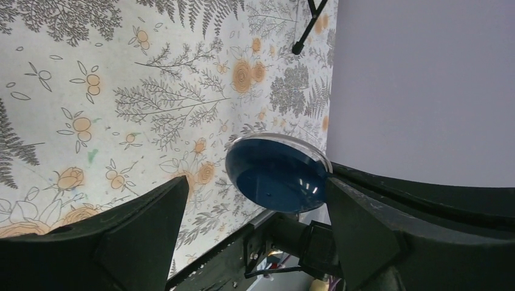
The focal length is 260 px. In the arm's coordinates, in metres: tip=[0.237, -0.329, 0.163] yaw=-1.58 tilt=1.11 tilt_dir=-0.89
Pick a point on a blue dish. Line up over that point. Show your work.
Blue dish: pixel (276, 175)
Going straight down, the gripper lands at: (111, 144)
Error right in the picture ≈ 0.014 m
Error up in the picture ≈ 0.000 m
Picture right, in the arm's axes = (cos(yaw), sin(yaw)) = (cos(-1.58), sin(-1.58)) = (-0.009, -1.000)
Picture up, in the arm's axes = (-sin(yaw), cos(yaw)) = (1.000, -0.009)
Move = error right × picture right + error up × picture up = 0.014 × (-0.009, -1.000) + 0.000 × (1.000, -0.009) = (0.000, -0.014) m
New position = tip + move = (0.237, -0.329) + (0.000, -0.014) = (0.237, -0.343) m
Distance to move = √(0.000² + (-0.014)²) = 0.014 m
Lined up before the move (within 0.02 m)? 0.014 < 0.02, so yes
